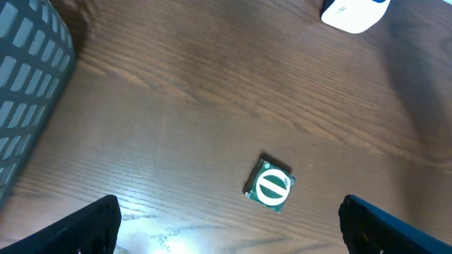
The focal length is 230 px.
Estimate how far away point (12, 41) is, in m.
0.182
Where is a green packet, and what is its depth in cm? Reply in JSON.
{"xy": [270, 182], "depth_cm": 35.4}
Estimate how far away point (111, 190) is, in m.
0.327
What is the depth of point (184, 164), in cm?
35.1
